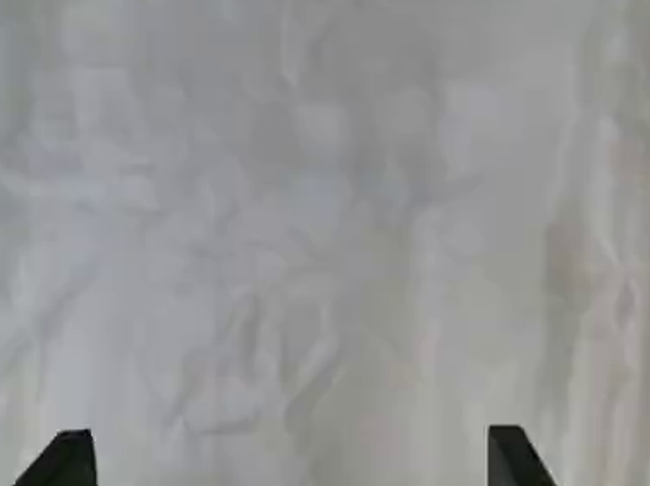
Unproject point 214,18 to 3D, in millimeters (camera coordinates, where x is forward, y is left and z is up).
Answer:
(261, 44, 90)

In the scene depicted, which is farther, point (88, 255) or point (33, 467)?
point (88, 255)

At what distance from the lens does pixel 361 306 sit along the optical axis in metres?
0.239

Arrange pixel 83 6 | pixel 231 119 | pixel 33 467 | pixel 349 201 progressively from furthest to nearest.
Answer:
pixel 83 6 > pixel 231 119 > pixel 349 201 > pixel 33 467

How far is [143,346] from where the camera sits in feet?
0.967

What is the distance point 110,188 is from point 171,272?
1.94 inches

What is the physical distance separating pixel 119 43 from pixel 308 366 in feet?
0.529

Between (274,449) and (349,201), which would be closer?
(349,201)

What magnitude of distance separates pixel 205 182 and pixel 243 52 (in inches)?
2.15

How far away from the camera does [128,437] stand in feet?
0.996

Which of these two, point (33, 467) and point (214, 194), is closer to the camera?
point (33, 467)

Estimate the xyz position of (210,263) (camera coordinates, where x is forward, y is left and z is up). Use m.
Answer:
(0.273, 0.046, -0.008)

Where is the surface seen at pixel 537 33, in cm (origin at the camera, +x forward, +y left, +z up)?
(19.9, -6.5, 6.5)

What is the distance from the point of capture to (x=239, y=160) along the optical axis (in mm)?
261

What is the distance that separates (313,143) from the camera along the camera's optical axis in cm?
24.3

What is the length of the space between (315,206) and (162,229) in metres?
0.076

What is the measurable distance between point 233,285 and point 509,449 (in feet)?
0.521

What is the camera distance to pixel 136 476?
0.991ft

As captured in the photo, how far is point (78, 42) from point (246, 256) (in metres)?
0.132

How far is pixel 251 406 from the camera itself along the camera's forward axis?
0.878ft

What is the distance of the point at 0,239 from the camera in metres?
0.336

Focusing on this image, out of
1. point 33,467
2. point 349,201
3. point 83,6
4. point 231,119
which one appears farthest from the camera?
point 83,6

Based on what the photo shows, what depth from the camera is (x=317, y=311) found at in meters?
0.248
